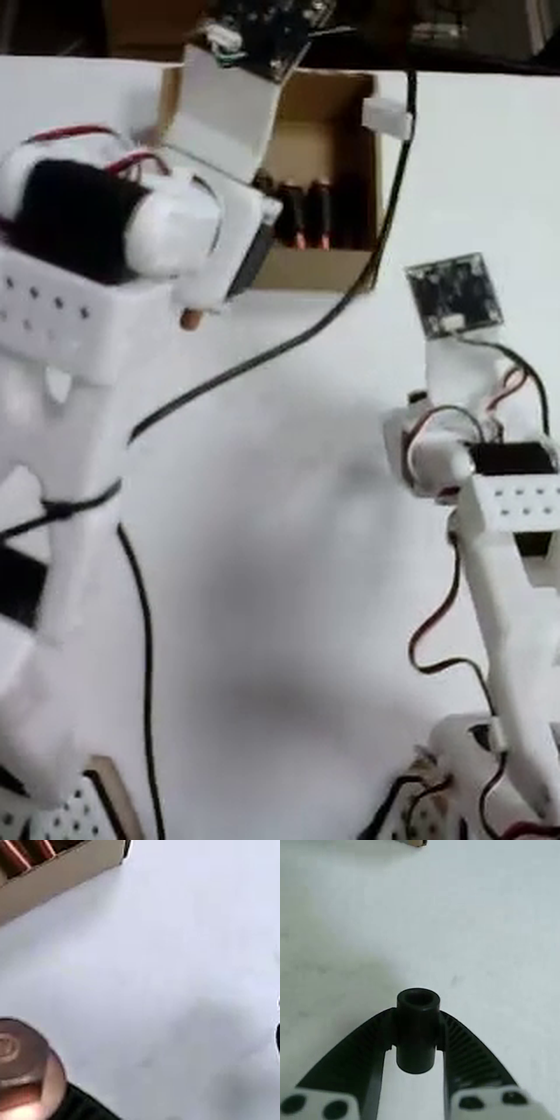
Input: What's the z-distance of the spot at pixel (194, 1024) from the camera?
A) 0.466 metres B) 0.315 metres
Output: B
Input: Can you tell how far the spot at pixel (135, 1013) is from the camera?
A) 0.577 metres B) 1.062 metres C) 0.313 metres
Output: C
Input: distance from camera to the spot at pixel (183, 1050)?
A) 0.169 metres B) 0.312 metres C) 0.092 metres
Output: B
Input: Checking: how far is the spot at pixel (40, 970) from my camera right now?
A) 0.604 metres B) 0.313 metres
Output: B
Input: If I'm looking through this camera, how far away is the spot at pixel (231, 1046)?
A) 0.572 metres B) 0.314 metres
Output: B
